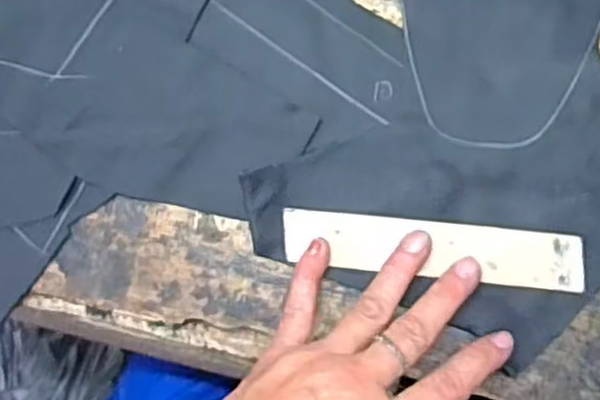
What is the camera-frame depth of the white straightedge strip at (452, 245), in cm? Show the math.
Edges: (284, 233), (584, 265)
Real span across the view ≈ 13.8 cm
Span in the image = √((584 − 284)² + (265 − 233)²) = 302 px
Focal length ≈ 730 px
Distance = focal length × real span / span in the image = 730 × 13.8 / 302 = 33.4 cm
